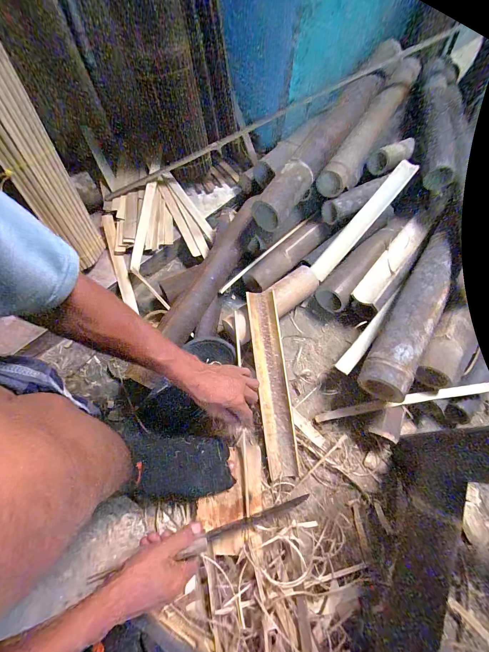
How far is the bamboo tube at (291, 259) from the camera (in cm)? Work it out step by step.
Endpoints: (247, 290), (324, 224)
Real size ~ 25.0 cm
Apparent size = sqrt((324 - 247)**2 + (290 - 224)**2) = 101 px
Focal length ~ 280 px
Depth = focal length * real size / apparent size = 280 * 25.0 / 101 = 69.3 cm
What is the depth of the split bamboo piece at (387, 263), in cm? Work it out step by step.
Endpoints: (427, 222), (363, 304)
Real size ~ 24.7 cm
Apparent size = sqrt((427 - 363)**2 + (304 - 222)**2) = 104 px
Depth = focal length * real size / apparent size = 280 * 24.7 / 104 = 66.5 cm
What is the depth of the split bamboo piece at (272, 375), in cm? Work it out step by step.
Endpoints: (260, 293), (285, 480)
Real size ~ 38.6 cm
Apparent size = sqrt((285 - 260)**2 + (480 - 293)**2) = 189 px
Depth = focal length * real size / apparent size = 280 * 38.6 / 189 = 57.2 cm
